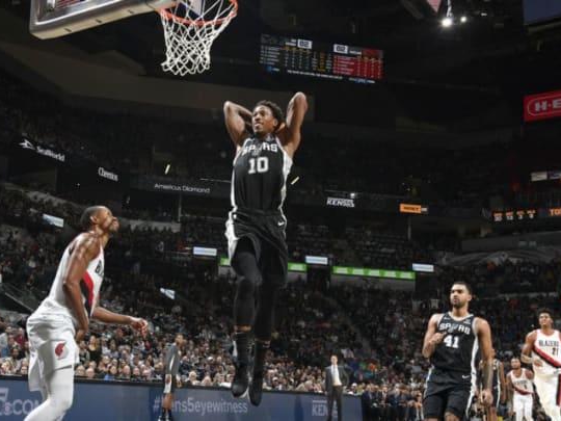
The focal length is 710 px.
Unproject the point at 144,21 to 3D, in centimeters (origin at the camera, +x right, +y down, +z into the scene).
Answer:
(-618, -862, 3227)

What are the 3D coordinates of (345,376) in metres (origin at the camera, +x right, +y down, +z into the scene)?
(1.67, 4.30, 18.56)

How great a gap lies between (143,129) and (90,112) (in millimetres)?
2856

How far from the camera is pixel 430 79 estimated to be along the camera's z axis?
132 feet

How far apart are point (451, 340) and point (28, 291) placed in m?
18.1

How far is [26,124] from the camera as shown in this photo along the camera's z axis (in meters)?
29.6

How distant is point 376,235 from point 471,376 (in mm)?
32356

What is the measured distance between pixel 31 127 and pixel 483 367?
26298mm

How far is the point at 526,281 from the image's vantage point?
37.0 m

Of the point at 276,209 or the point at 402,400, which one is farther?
the point at 402,400

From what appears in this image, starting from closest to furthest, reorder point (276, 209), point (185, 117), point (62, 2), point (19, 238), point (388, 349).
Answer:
point (276, 209) < point (62, 2) < point (19, 238) < point (388, 349) < point (185, 117)

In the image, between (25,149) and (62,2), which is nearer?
(62,2)

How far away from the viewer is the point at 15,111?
29.6 meters

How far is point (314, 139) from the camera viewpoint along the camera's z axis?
40639mm

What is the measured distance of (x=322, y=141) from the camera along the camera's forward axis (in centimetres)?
4076

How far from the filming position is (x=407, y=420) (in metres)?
22.8

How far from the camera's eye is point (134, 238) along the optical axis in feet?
107

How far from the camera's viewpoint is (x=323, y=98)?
137 feet

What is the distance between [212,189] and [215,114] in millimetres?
5246

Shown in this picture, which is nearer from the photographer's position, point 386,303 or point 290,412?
point 290,412

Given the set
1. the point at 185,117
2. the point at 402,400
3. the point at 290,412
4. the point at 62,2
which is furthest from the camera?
the point at 185,117

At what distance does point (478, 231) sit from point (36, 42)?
2659 centimetres

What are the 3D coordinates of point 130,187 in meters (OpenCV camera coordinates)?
(-7.22, -1.10, 34.04)
